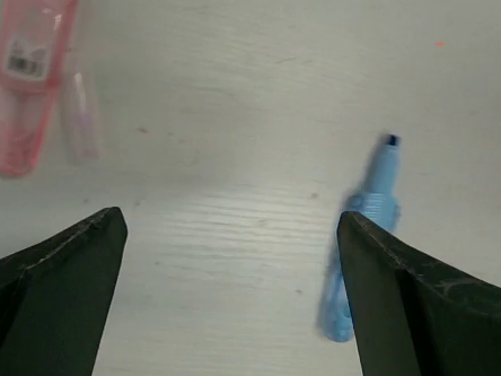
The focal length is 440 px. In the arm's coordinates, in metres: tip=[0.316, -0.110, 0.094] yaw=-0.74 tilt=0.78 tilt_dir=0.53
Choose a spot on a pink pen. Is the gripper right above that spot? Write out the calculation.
Pink pen: at (29, 77)
Going straight down, the gripper lands at: (194, 183)
Offset right in the picture ~ -0.070 m
Offset up in the picture ~ 0.050 m
Picture right, in the arm's axes = (cos(yaw), sin(yaw)) = (cos(-0.74), sin(-0.74)) = (0.738, -0.674)
Picture up, in the arm's axes = (-sin(yaw), cos(yaw)) = (0.674, 0.738)
Move = offset right * picture right + offset up * picture up = -0.070 * (0.738, -0.674) + 0.050 * (0.674, 0.738) = (-0.018, 0.084) m
Goal = tip + move = (0.316, -0.110) + (-0.018, 0.084) = (0.298, -0.026) m
Distance to move = sqrt((-0.018)**2 + 0.084**2) = 0.086 m
Lined up (within 0.02 m)? 0.086 >= 0.02, so no
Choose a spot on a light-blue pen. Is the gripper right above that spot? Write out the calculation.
Light-blue pen: at (372, 193)
Going straight down, the gripper lands at: (194, 183)
Offset right in the picture ~ 0.092 m
Offset up in the picture ~ -0.008 m
Picture right, in the arm's axes = (cos(yaw), sin(yaw)) = (cos(-0.74), sin(-0.74)) = (0.738, -0.674)
Picture up, in the arm's axes = (-sin(yaw), cos(yaw)) = (0.674, 0.738)
Move = offset right * picture right + offset up * picture up = 0.092 * (0.738, -0.674) + (-0.008) * (0.674, 0.738) = (0.063, -0.068) m
Goal = tip + move = (0.316, -0.110) + (0.063, -0.068) = (0.379, -0.178) m
Distance to move = sqrt(0.063**2 + (-0.068)**2) = 0.093 m
Lined up (within 0.02 m)? 0.093 >= 0.02, so no
